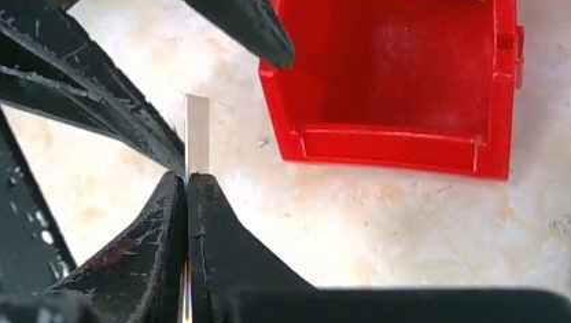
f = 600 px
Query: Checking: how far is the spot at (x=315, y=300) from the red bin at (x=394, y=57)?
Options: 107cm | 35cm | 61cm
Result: 35cm
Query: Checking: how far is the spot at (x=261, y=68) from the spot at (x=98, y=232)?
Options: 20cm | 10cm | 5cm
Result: 20cm
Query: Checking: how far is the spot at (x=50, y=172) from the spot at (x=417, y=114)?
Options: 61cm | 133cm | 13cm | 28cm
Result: 28cm
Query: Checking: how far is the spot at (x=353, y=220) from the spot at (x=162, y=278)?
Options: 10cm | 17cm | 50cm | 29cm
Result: 29cm
